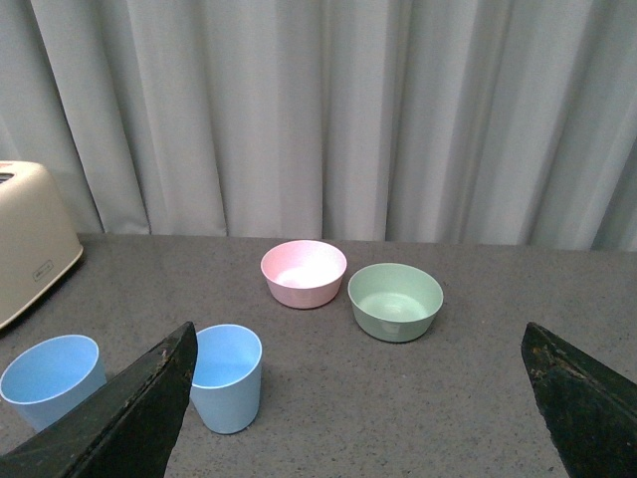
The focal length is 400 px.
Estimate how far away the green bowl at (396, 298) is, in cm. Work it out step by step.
Actual span ≈ 11.4 cm
Edge pixels: (352, 302), (442, 302)
Span in the image = 442 − 352 = 90 px
Distance = focal length × actual span / span in the image = 400 × 11.4 / 90 = 50.7 cm
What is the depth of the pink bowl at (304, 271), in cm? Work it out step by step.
Actual span ≈ 11.2 cm
Edge pixels: (264, 274), (342, 274)
Span in the image = 342 − 264 = 78 px
Distance = focal length × actual span / span in the image = 400 × 11.2 / 78 = 57.4 cm
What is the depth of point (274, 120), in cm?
59.6
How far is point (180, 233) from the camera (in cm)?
71.4
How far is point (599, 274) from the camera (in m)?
0.615
